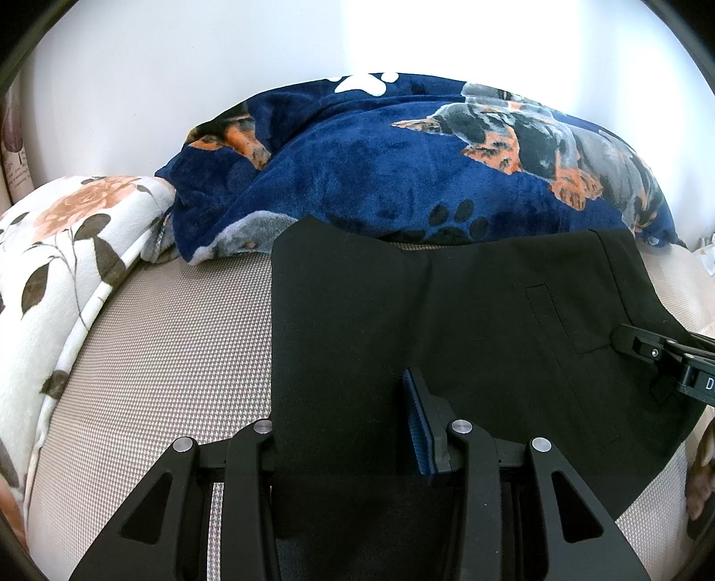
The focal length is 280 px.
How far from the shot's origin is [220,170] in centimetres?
21.7

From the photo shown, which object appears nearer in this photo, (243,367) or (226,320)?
(243,367)

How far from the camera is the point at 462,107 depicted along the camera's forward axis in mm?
226

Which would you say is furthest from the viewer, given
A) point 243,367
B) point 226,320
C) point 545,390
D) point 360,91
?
point 360,91

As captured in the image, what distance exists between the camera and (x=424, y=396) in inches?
3.96

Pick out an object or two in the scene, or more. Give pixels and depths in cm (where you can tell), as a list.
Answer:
- navy dog-print blanket (380, 170): 19.9 cm
- white floral quilt (67, 267)
- black pants (447, 322): 15.9 cm
- beige woven mattress (156, 357): 15.9 cm

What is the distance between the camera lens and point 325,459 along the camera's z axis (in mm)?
89

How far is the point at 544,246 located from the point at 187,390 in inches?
10.85

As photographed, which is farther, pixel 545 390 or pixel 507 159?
pixel 507 159

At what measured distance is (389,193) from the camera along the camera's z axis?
0.675ft

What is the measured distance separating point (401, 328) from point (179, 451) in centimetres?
12.0

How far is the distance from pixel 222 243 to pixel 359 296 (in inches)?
5.38

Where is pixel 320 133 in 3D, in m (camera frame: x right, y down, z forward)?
(-0.035, -0.155, 0.217)

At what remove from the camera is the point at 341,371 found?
0.117 m

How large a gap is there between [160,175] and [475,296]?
0.428 metres

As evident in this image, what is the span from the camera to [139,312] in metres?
0.193

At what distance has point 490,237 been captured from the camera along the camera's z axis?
233 millimetres

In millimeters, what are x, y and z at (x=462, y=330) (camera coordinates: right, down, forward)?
(62, 17, 156)
